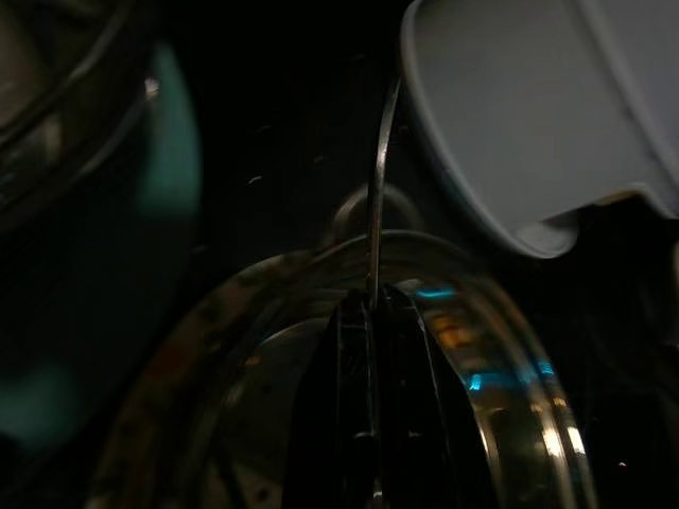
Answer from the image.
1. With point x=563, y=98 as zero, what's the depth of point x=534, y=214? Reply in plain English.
Point x=534, y=214 is 44 mm farther back.
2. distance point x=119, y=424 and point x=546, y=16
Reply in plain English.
Around 257 mm, point to point.
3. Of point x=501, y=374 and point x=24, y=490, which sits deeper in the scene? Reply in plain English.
I think point x=501, y=374.
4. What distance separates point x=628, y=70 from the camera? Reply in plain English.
Close to 204 mm.
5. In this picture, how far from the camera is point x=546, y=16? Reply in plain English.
It's roughly 220 mm from the lens.
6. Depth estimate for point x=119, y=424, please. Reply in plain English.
Looks like 114 mm.
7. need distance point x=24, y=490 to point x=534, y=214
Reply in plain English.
Estimated: 269 mm.
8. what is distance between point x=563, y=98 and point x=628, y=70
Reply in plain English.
Somewhere around 29 mm.
